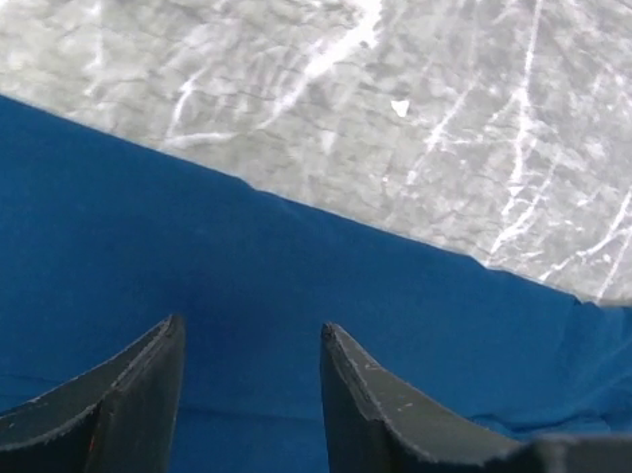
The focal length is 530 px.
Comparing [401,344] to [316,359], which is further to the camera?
[401,344]

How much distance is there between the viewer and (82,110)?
19.7cm

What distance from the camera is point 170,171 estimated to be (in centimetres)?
21.2

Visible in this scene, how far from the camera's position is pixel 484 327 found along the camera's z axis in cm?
30.0

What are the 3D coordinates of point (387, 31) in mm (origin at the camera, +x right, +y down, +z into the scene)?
(34, -100, 267)

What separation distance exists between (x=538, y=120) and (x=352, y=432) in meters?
0.29

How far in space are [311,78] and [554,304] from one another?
20.1cm

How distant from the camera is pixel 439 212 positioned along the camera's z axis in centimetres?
29.3

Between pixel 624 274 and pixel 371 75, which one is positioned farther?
pixel 624 274

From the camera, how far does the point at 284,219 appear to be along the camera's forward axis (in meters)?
0.24

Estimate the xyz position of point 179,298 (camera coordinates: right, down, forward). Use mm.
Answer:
(-57, 26, 216)

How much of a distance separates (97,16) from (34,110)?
0.144 feet

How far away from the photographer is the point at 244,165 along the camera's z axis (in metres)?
0.23

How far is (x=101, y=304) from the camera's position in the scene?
201 millimetres

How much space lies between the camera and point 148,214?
208mm

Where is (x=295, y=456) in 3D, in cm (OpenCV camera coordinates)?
(-1.0, 10.8, 25.1)

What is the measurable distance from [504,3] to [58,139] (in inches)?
9.73

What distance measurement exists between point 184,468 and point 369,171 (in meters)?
0.17

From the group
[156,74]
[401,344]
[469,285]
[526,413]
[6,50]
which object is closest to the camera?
[6,50]

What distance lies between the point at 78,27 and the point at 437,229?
0.652 ft

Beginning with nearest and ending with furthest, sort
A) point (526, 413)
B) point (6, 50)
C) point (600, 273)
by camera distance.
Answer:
point (6, 50)
point (526, 413)
point (600, 273)

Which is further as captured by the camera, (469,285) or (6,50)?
(469,285)

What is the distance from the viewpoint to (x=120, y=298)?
20.4 centimetres
